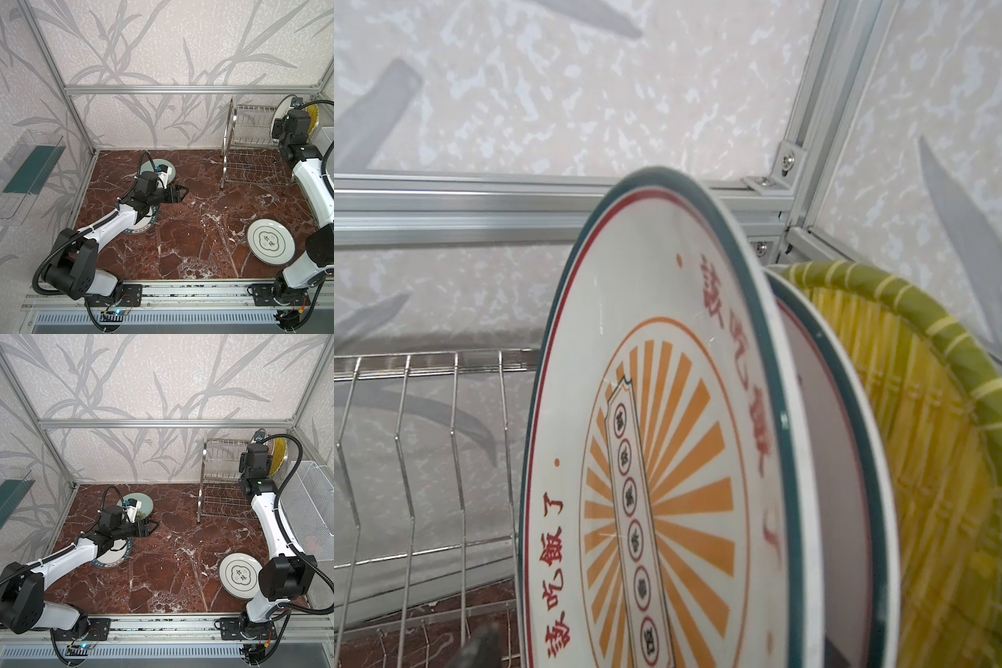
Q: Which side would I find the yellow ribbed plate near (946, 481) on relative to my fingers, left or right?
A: right
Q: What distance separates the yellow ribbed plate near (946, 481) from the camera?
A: 0.131 m
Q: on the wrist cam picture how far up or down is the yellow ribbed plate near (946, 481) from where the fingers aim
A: up: 0.005 m
